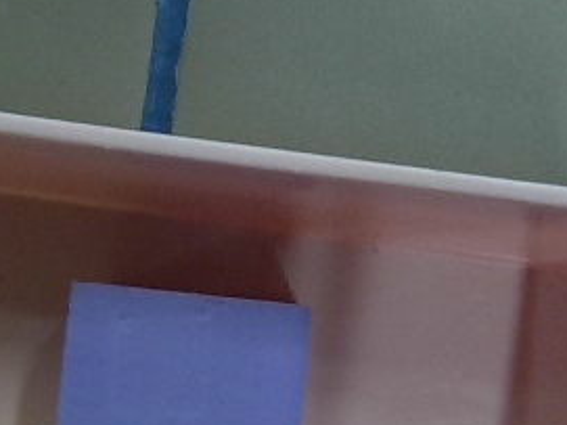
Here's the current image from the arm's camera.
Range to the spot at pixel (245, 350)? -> 23.7 cm.
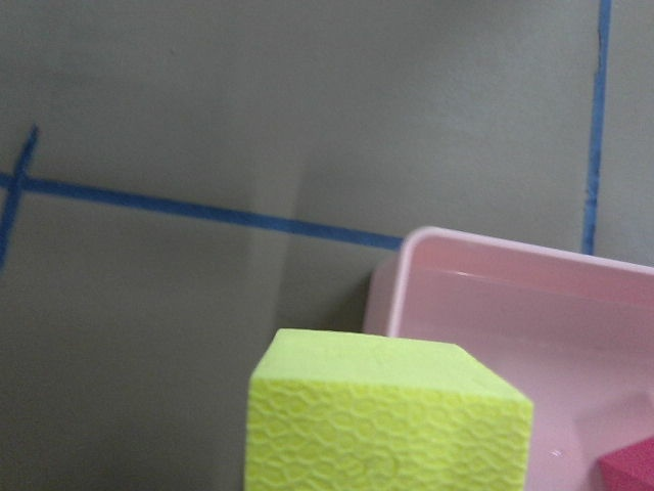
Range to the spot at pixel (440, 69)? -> 35.6 cm.
